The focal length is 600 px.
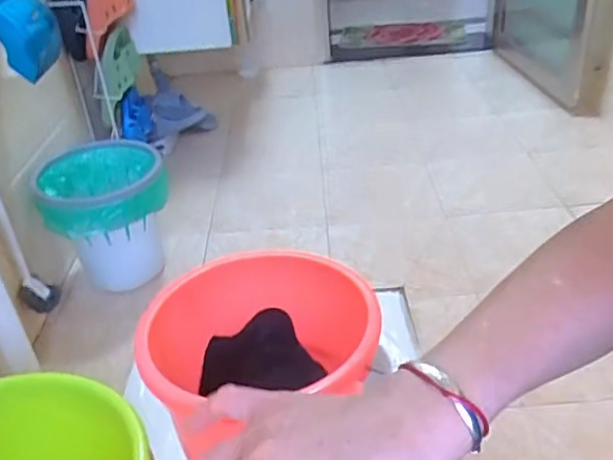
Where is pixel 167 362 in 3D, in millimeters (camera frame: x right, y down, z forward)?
(-218, 207, 934)

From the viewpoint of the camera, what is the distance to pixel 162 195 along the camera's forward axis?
1.218 metres

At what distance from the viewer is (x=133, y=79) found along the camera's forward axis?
1553 mm

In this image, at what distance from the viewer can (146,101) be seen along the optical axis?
5.816ft

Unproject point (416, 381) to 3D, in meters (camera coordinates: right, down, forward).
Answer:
(0.057, 0.078, 0.306)

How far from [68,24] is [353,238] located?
82.4 centimetres

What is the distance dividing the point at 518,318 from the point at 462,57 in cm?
228.7

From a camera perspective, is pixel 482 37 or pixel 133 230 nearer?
pixel 133 230

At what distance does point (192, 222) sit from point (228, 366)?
0.642m

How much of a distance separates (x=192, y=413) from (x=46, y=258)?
2.374 ft

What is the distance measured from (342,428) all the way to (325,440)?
1.2cm

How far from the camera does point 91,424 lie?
72.8 cm

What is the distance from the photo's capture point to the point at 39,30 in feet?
3.491

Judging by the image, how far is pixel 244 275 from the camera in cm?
90.0

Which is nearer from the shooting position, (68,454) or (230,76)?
(68,454)

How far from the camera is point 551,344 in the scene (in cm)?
32.3

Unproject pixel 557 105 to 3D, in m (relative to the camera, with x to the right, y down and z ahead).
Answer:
(0.846, -0.420, 2.012)

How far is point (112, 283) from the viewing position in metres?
1.312

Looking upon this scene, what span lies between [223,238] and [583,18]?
1.373 m

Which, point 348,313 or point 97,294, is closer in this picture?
point 348,313

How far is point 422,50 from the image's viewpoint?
236.2cm

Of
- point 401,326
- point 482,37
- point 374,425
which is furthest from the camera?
point 482,37

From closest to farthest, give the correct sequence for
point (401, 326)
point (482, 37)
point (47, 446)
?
point (47, 446), point (401, 326), point (482, 37)
